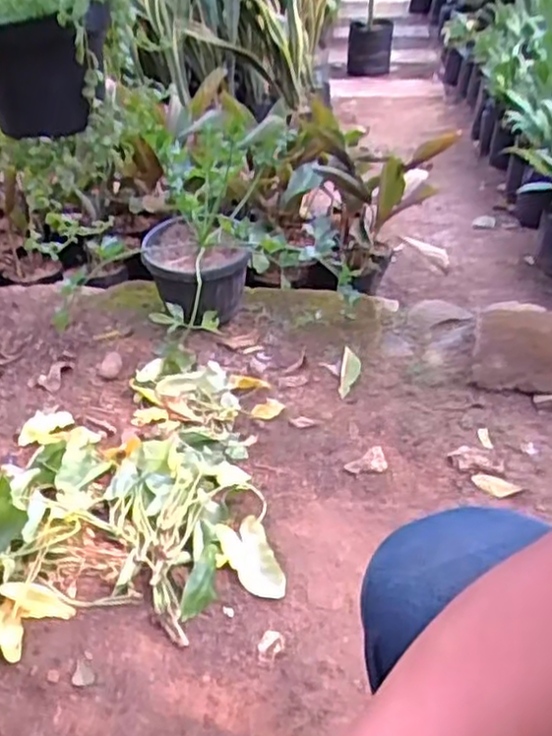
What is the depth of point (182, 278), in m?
1.212
